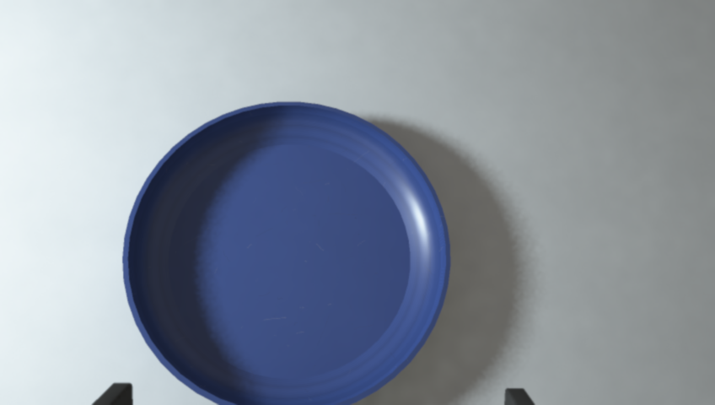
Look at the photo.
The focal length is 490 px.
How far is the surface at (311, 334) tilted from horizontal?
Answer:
About 0°
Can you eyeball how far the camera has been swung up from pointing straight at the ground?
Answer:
About 22°
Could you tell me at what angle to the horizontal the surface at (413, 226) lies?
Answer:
About 33°
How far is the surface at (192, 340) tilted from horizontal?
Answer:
About 30°
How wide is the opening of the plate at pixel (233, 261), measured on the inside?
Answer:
About 20.2 cm
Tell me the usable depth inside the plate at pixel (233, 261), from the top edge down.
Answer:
About 2.5 cm
